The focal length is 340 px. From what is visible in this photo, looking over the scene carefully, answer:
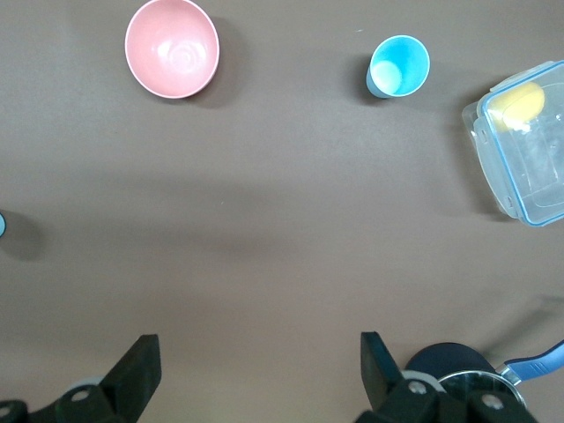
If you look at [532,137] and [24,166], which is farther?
[24,166]

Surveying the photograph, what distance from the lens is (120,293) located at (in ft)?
1.970

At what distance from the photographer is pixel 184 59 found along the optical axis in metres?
0.514

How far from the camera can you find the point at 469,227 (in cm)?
55.4

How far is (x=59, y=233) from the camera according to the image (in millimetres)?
583

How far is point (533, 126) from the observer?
0.480 metres

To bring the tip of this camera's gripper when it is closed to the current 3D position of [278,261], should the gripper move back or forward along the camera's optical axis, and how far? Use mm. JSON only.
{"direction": "forward", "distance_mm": 414}

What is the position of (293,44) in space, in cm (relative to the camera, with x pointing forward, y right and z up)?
(51.2, 1.5, 25.4)

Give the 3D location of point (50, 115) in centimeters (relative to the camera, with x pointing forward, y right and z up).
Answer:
(54.7, -37.8, 15.7)

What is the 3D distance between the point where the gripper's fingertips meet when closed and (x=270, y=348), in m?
0.482

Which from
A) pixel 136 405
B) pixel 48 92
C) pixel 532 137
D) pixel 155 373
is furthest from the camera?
pixel 48 92

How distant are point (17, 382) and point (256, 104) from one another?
685 millimetres

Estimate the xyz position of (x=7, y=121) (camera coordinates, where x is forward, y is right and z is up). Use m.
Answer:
(0.551, -0.451, 0.150)

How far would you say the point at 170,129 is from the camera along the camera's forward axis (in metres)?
0.543

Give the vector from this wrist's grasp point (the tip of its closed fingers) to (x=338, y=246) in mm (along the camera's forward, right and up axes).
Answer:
(404, 102, 4)

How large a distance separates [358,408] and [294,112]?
0.541m

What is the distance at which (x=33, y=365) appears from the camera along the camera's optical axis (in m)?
0.635

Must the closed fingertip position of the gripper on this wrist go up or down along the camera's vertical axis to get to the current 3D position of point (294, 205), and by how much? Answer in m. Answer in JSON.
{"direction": "up", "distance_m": 0.071}

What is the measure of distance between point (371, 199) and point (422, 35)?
0.839 ft

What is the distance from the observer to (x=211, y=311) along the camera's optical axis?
23.61 inches

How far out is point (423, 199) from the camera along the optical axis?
1.798 feet

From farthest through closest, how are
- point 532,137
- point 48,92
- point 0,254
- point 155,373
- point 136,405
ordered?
point 0,254 > point 48,92 > point 532,137 > point 155,373 > point 136,405

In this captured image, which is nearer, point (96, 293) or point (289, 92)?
point (289, 92)

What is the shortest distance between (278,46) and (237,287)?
396 millimetres

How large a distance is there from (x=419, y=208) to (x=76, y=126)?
57.1cm

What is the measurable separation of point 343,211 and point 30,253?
54.7 centimetres
